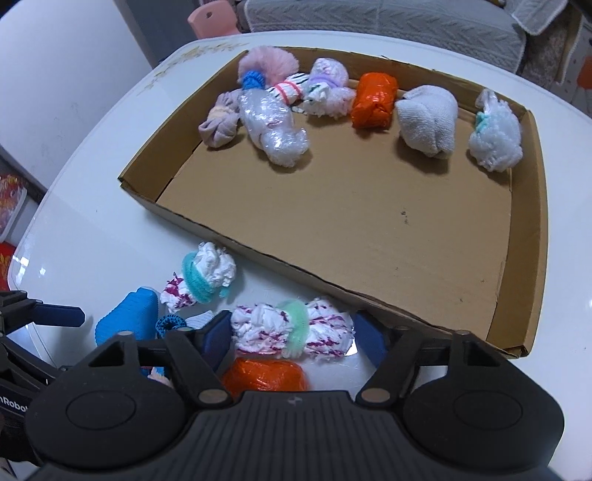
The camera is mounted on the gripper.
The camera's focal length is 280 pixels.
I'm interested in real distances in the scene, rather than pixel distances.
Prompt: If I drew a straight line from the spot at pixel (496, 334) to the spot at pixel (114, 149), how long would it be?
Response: 40.8 cm

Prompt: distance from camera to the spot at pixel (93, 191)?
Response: 23.7 cm

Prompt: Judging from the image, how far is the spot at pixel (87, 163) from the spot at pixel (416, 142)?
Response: 37.7 cm

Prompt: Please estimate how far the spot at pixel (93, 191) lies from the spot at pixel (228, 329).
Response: 25.6 cm

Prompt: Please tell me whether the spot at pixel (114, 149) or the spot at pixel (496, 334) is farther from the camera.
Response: the spot at pixel (114, 149)

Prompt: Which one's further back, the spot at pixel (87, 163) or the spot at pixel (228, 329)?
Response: the spot at pixel (87, 163)

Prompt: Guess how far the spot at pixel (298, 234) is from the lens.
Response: 17.2 cm

